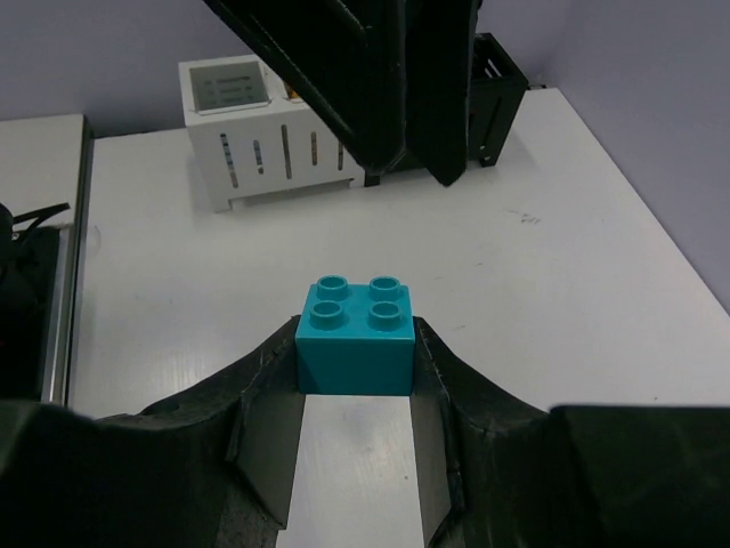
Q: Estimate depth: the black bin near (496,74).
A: 55.3 centimeters
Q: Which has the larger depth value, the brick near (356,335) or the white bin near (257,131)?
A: the white bin
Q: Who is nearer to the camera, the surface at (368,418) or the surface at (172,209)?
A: the surface at (368,418)
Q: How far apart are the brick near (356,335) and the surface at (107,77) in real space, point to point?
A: 62.9 centimeters
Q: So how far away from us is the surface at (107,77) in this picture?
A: 57.4 centimeters
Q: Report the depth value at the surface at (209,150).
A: 46.1 centimeters
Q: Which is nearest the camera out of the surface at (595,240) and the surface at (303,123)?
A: the surface at (303,123)
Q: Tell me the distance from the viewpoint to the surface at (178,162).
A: 58.0 centimeters
